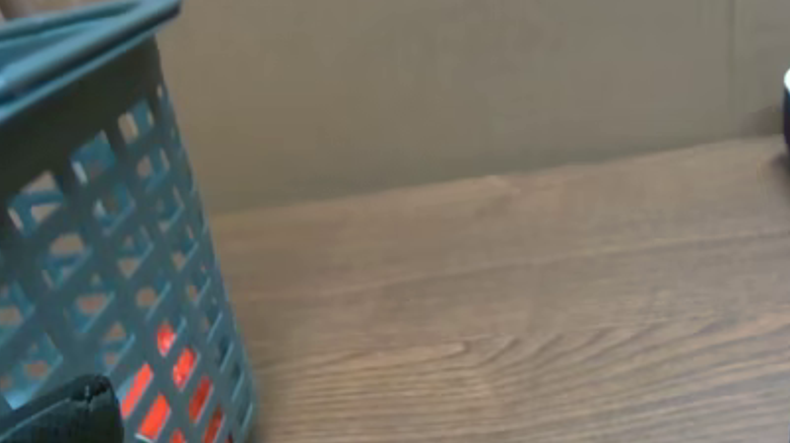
(1) What's the depth of the basket at (14, 264) in this frame? No need to be exact.
Solution: From the viewpoint of this photo, the basket at (14, 264) is 0.21 m away.
(2) Looking at the gripper, is the basket at (14, 264) off to its left or its right?
Solution: To reach the basket at (14, 264), the hand has to go left.
